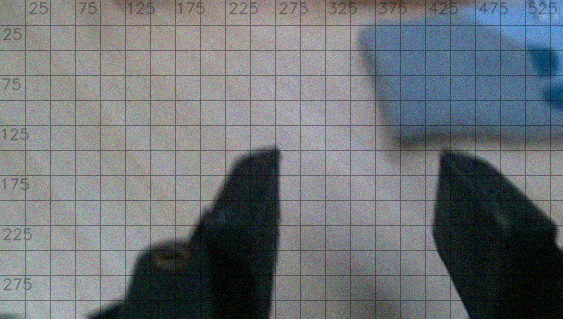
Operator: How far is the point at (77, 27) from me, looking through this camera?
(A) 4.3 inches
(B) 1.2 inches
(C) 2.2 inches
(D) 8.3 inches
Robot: (D) 8.3 inches
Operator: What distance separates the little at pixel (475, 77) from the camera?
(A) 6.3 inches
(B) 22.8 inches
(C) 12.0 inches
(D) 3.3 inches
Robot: (A) 6.3 inches
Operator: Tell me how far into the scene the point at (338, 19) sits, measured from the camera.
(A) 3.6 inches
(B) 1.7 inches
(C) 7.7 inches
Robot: (C) 7.7 inches
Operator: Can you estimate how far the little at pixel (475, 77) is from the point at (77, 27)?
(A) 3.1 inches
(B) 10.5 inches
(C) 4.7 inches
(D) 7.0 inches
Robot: (D) 7.0 inches
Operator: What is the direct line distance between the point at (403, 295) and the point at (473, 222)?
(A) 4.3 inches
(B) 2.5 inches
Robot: (B) 2.5 inches
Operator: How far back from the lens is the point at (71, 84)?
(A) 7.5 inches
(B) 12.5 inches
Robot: (A) 7.5 inches
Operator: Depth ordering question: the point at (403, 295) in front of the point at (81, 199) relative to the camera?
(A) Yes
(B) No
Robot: (A) Yes
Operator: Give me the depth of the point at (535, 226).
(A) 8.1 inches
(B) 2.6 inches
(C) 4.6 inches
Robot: (B) 2.6 inches
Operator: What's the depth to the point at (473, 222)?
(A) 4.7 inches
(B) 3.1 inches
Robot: (B) 3.1 inches
